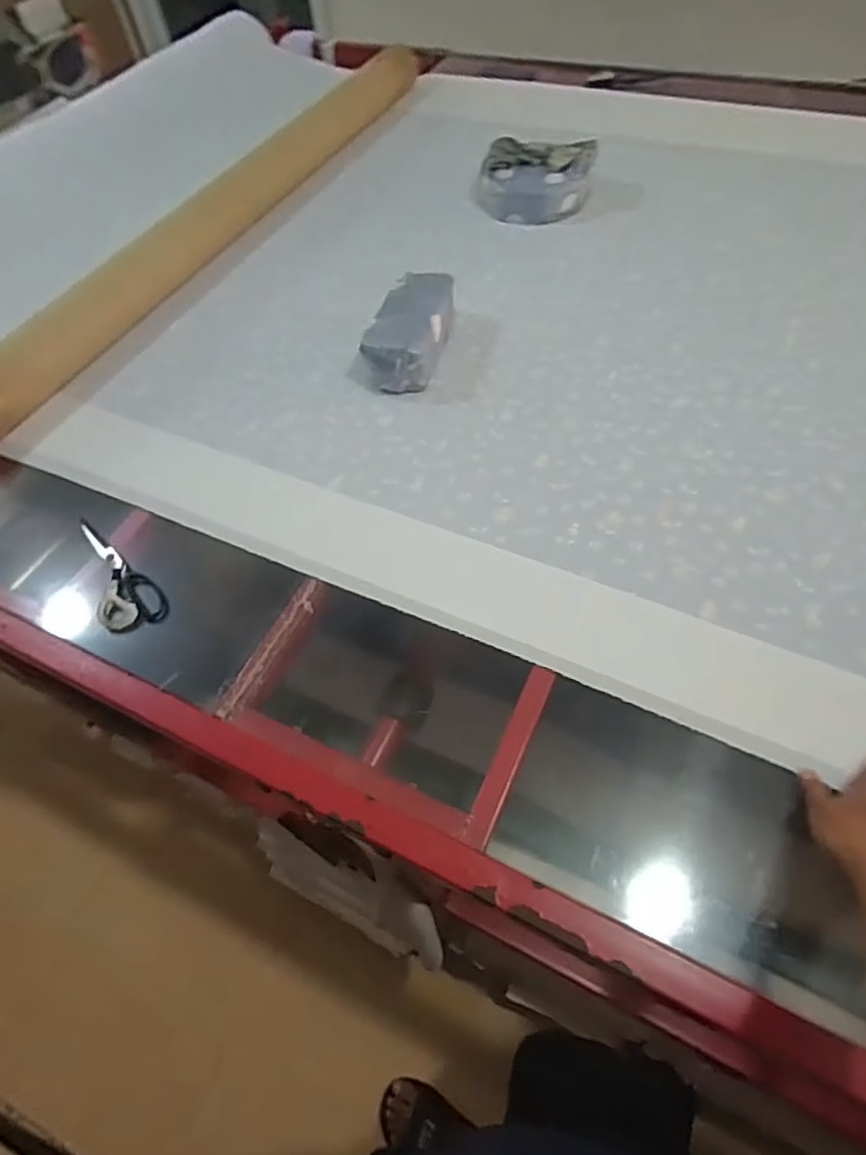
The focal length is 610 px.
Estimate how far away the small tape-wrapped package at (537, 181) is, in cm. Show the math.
Endpoints: (476, 181), (590, 181)
True span ≈ 24.1 cm
Span in the image = 590 - 476 = 114 px
Depth = focal length × true span / span in the image = 610 × 24.1 / 114 = 129.0 cm
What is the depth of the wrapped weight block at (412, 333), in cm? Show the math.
Endpoints: (433, 272), (382, 392)
True span ≈ 22.1 cm
Span in the image = √((433 - 382)² + (392 - 272)²) = 130 px
Depth = focal length × true span / span in the image = 610 × 22.1 / 130 = 103.7 cm
